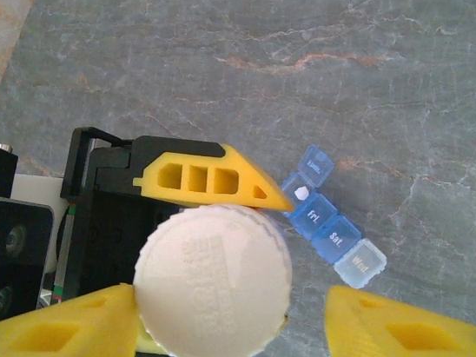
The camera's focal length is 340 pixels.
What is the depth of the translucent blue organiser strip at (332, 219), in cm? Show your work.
Real size ≈ 11.3 cm
Endpoints: (295, 172), (375, 274)
Size in pixels = √((375 - 295)² + (274 - 172)²) = 130 px
Depth = focal length × real size / size in pixels = 340 × 11.3 / 130 = 29.6 cm
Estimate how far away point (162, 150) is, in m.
0.142
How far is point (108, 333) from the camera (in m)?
0.071
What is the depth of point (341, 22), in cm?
33.0
